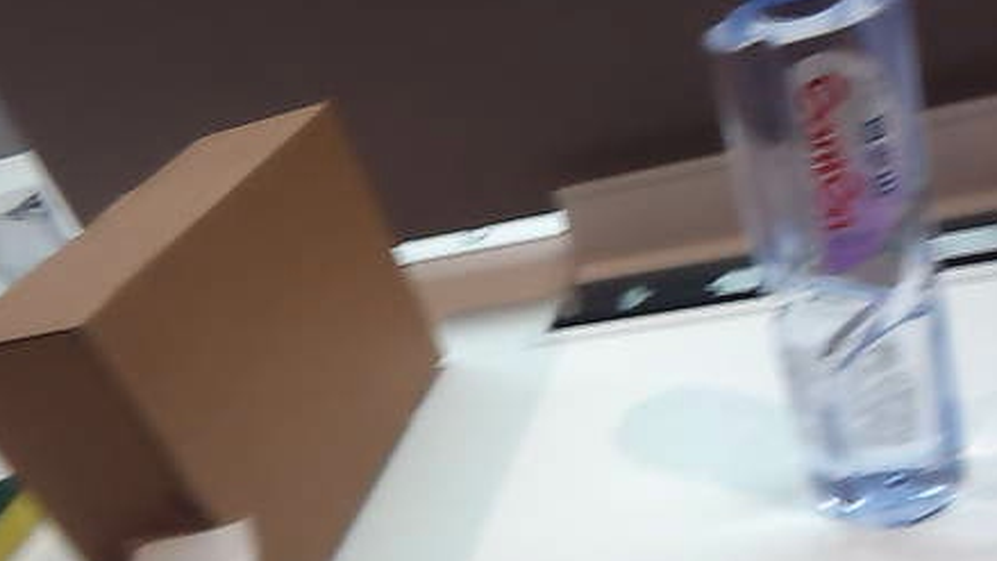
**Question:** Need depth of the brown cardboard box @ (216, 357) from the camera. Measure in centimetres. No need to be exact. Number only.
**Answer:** 46

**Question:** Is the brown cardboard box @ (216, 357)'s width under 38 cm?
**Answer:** Yes.

